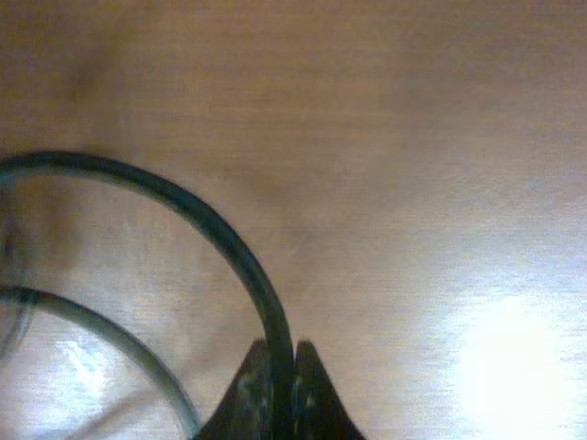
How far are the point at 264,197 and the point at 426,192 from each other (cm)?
Approximately 5.6 cm

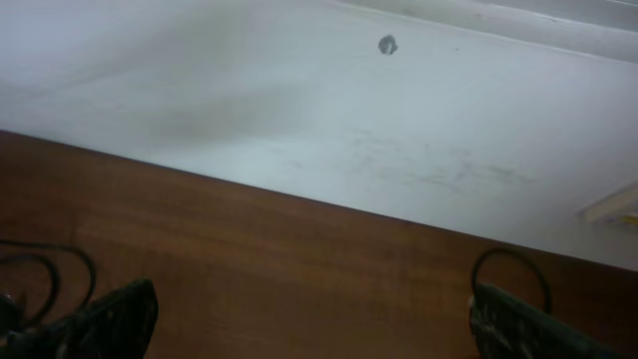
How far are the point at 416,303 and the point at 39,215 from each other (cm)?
Approximately 62.8 cm

